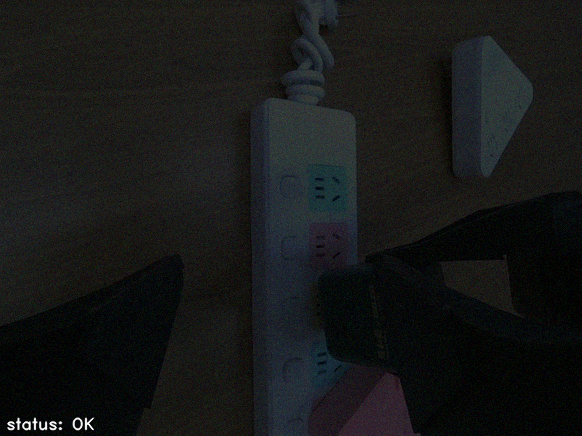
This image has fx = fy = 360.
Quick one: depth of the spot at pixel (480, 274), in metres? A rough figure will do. 0.40 metres.
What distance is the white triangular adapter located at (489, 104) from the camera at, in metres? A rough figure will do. 0.35 metres.
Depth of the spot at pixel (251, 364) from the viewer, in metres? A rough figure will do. 0.26 metres.
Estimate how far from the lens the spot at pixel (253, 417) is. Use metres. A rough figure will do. 0.26 metres.
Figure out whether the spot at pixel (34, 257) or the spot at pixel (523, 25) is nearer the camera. The spot at pixel (34, 257).
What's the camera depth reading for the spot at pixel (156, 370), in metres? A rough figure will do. 0.12 metres.
